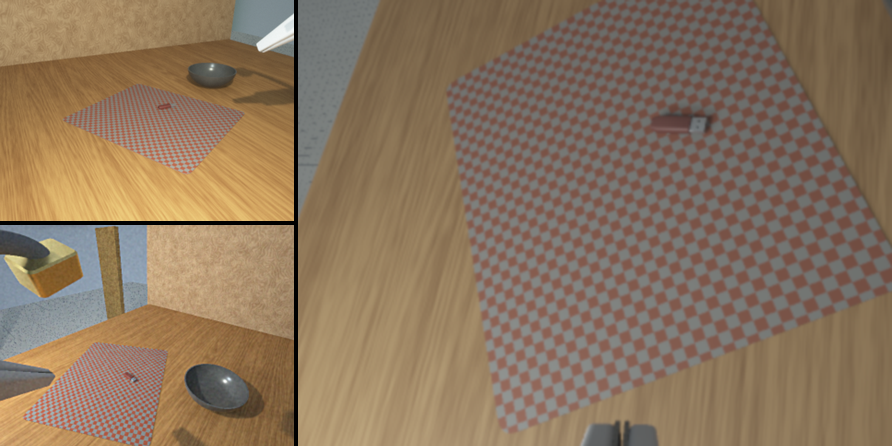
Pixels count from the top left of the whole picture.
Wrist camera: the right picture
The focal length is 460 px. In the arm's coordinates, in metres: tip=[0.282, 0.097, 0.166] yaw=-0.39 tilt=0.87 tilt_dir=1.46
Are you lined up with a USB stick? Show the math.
USB stick: pixel (679, 124)
Spot straight below the gripper: (740, 409)
Error right in the picture: about -0.041 m
Error up in the picture: about 0.210 m
Picture right, in the arm's axes = (cos(yaw), sin(yaw)) = (cos(-0.39), sin(-0.39)) = (0.925, -0.380)
Picture up, in the arm's axes = (-sin(yaw), cos(yaw)) = (0.380, 0.925)
Move = error right * picture right + error up * picture up = -0.041 * (0.925, -0.380) + 0.210 * (0.380, 0.925) = (0.042, 0.210) m
Goal = tip + move = (0.282, 0.097) + (0.042, 0.210) = (0.324, 0.307) m
Length of the move = sqrt(0.042^2 + 0.210^2) = 0.214 m
Lined up (within 0.02 m)? 0.214 >= 0.02, so no
